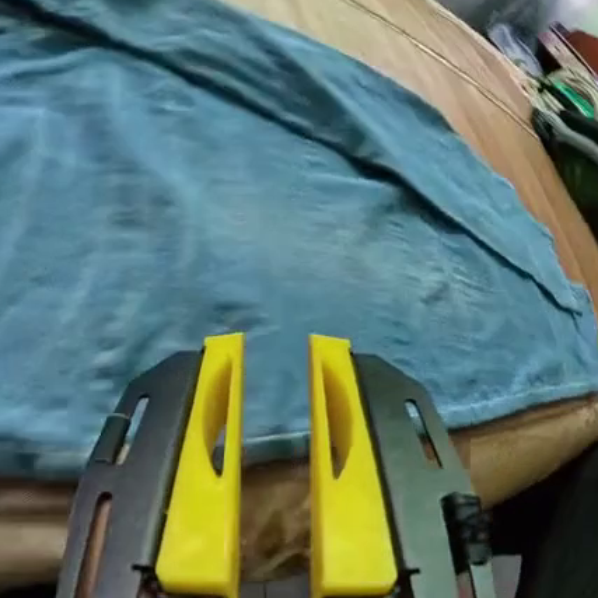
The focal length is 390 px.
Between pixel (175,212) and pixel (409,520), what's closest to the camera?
Pixel (409,520)

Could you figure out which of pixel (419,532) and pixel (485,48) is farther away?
Pixel (485,48)

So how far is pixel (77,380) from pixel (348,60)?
Roughly 48.0 cm

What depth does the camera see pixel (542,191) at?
Roughly 75.2 cm

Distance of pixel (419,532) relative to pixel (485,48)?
Roughly 188.3 cm

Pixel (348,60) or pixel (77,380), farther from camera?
Pixel (348,60)

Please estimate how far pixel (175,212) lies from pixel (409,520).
Roughly 20.3 cm

